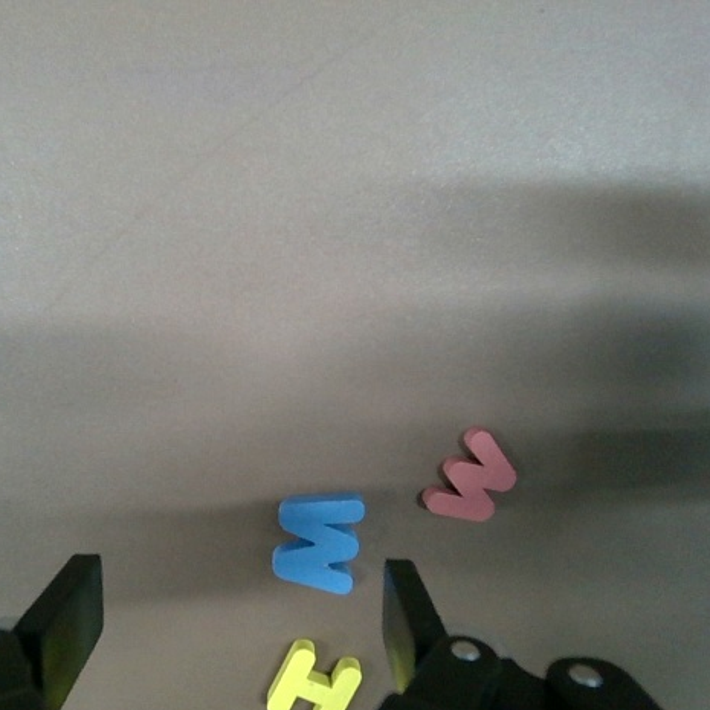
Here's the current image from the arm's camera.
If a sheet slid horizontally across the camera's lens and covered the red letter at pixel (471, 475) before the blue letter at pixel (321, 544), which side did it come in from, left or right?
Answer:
right
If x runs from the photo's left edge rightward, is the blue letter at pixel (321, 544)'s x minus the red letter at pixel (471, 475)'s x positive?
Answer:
no
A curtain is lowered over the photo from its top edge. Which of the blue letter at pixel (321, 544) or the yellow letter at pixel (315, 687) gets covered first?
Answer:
the blue letter
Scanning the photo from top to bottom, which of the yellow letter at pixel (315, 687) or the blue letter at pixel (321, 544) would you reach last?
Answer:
the yellow letter
